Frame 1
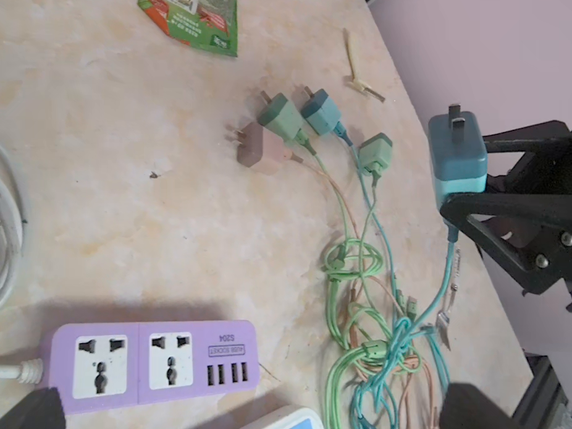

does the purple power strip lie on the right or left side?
left
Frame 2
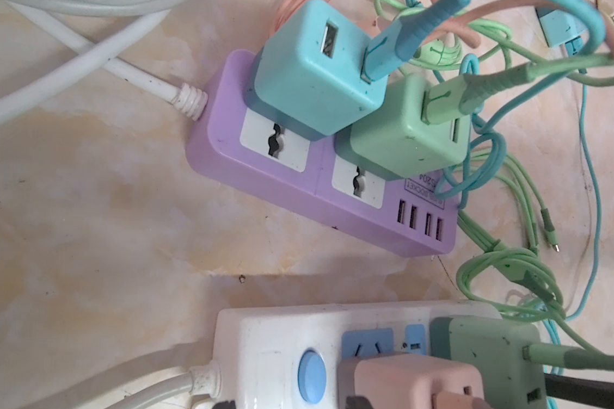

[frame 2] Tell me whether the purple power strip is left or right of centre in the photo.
right
